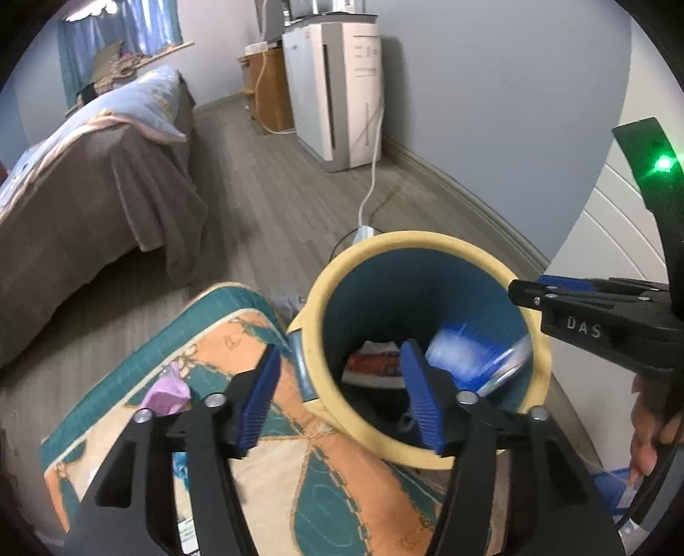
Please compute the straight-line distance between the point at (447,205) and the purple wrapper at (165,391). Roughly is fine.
Approximately 0.84 m
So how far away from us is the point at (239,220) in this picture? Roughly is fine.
Approximately 0.78 m
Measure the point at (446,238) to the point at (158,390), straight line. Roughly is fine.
Approximately 0.36 m
